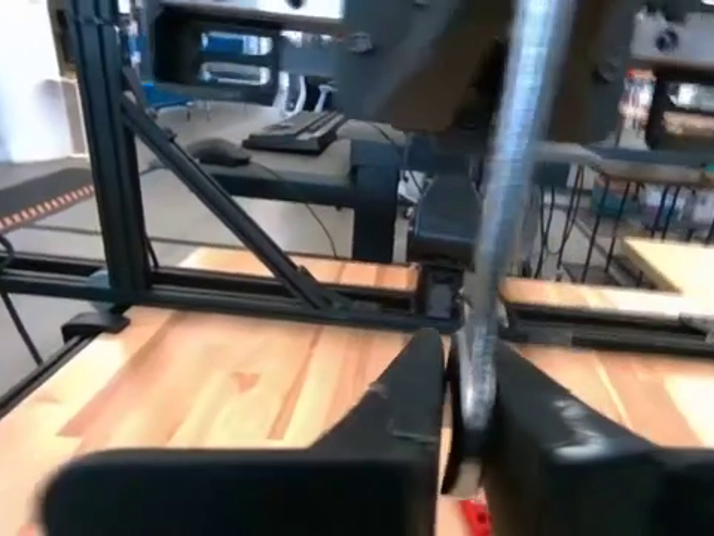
Is the thin silver shaft positioned less than 8 centimeters from the arm's fingertips?
yes
